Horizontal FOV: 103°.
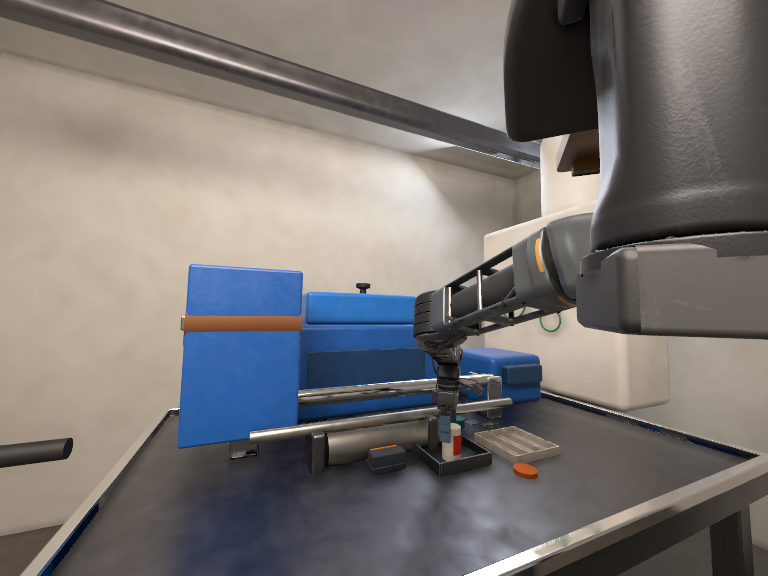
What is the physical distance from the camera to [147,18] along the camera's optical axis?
1257 mm

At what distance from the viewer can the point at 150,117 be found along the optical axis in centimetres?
210.9

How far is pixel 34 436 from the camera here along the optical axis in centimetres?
178.3

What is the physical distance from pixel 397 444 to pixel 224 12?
2.15m

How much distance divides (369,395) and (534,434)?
613 mm

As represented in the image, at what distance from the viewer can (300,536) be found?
586 mm

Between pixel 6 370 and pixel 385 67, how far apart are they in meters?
2.84

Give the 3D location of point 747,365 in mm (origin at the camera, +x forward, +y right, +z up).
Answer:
(1797, 2128, -454)

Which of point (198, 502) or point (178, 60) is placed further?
point (178, 60)

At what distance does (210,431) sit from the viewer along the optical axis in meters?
0.81

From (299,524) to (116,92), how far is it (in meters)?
2.79

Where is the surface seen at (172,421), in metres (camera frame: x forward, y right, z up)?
(1.167, -0.804, -0.507)

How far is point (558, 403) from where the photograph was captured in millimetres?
1491

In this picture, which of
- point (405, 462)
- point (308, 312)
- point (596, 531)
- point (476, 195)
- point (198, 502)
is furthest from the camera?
point (476, 195)

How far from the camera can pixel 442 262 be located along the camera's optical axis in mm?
3003

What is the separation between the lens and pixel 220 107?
2.29 meters

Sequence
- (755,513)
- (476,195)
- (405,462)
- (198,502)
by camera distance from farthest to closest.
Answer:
(476,195) → (755,513) → (405,462) → (198,502)

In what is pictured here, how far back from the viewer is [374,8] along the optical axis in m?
1.52

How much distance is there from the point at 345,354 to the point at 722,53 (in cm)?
124.2

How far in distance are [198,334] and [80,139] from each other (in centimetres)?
212.0

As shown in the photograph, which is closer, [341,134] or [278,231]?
[278,231]

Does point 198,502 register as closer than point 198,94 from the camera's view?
Yes

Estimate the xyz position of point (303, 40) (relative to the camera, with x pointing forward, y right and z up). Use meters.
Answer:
(1.713, -0.449, 1.381)
